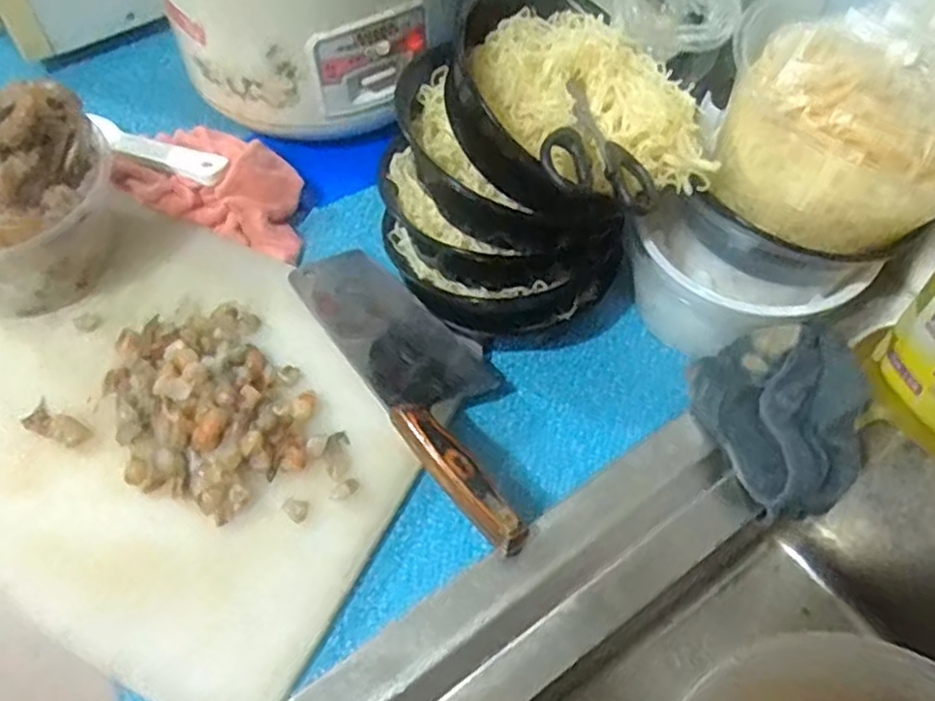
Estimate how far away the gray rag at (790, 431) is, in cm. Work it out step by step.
Endpoints: (778, 327), (778, 518)
Actual size ≈ 11.9 cm
Size in the image = 518 − 327 = 191 px
Focal length ≈ 750 px
Depth = focal length × actual size / size in the image = 750 × 11.9 / 191 = 46.7 cm
